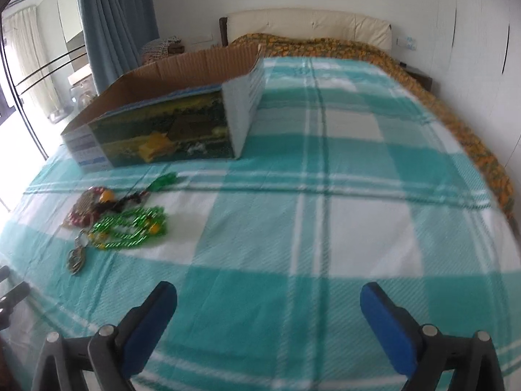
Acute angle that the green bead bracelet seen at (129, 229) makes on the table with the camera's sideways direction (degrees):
4
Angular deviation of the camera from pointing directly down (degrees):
44
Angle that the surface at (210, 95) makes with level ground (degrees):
90
